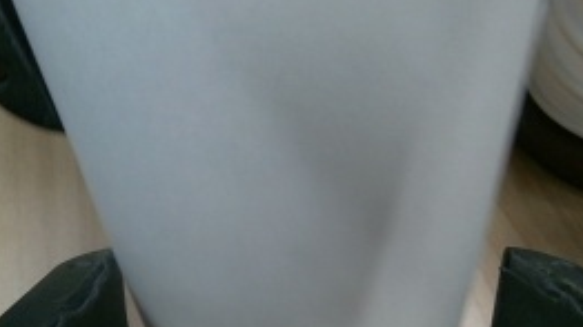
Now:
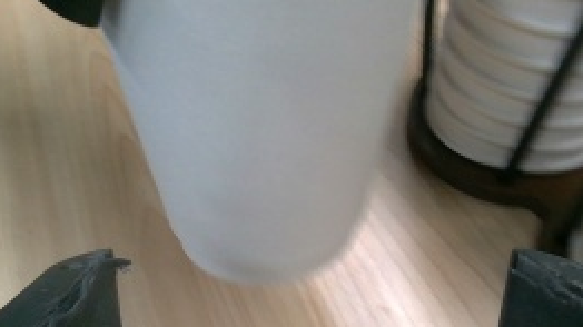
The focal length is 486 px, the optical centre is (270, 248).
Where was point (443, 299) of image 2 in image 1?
hidden
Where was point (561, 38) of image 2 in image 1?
out of view
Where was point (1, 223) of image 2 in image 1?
out of view
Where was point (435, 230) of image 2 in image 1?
[508, 217]
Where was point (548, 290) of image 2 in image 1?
on the gripper
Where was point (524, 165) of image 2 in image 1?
out of view
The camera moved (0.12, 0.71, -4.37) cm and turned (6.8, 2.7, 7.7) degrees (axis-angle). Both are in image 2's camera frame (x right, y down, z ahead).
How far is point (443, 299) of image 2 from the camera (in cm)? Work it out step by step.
Match in image 1: hidden, so can't triangulate
Depth by eye ≈ 20.7 cm
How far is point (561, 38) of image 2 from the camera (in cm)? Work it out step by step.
Match in image 1: out of view, so can't triangulate
Depth by eye ≈ 16.2 cm
